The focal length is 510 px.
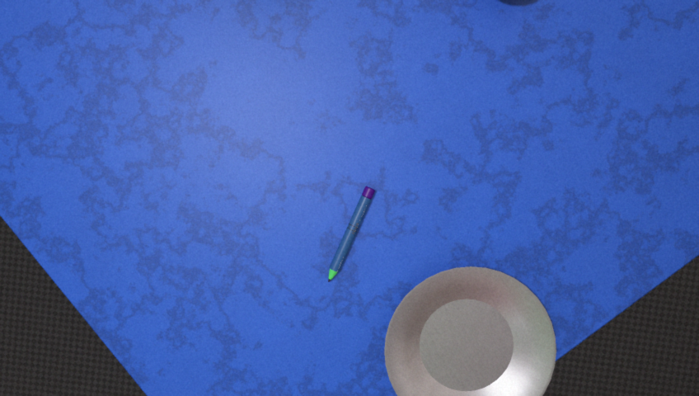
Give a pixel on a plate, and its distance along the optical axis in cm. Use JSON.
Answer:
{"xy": [470, 337], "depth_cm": 55.6}

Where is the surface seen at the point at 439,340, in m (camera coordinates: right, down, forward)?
(0.099, 0.156, 0.557)

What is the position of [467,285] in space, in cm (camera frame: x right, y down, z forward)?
(12.7, 9.3, 54.4)

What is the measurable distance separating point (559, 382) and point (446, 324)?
80.3cm

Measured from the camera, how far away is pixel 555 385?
1.195m

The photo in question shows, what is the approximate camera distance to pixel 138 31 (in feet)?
1.793

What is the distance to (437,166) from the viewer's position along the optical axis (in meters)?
0.550

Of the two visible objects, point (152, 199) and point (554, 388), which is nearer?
point (152, 199)

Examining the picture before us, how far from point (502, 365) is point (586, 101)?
30.0cm

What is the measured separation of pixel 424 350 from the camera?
21.95 inches

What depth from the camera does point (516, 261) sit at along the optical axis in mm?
554

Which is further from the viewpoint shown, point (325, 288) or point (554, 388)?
point (554, 388)

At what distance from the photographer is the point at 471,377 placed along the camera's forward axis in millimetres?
558

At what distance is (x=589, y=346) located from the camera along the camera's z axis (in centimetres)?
118.8

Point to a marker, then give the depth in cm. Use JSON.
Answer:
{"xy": [350, 232], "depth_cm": 54.3}

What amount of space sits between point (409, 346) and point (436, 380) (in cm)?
5.1

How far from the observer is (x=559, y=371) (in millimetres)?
1192

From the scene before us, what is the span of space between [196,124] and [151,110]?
0.168 feet
